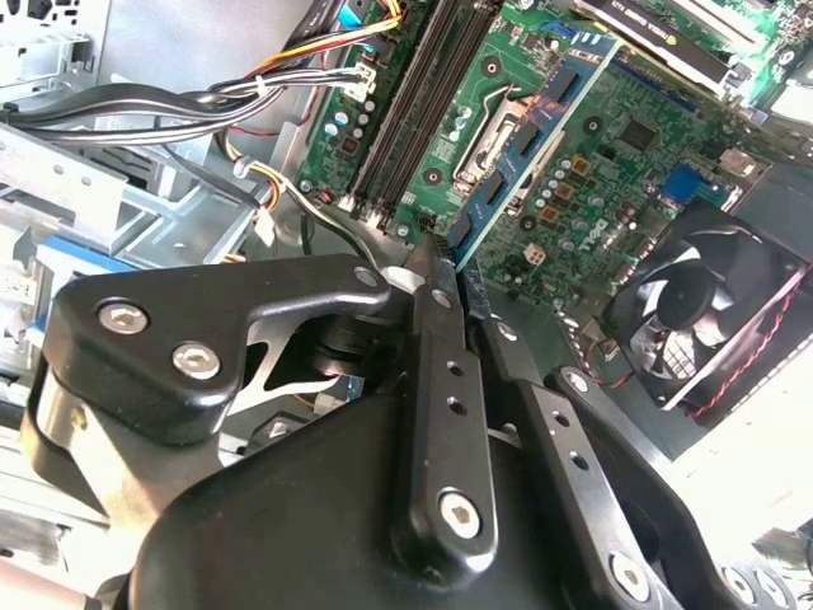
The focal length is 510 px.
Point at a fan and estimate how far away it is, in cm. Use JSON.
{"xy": [684, 318], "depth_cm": 26.3}
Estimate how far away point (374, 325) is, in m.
0.116
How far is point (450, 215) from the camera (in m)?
0.349
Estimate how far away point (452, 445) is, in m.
0.077
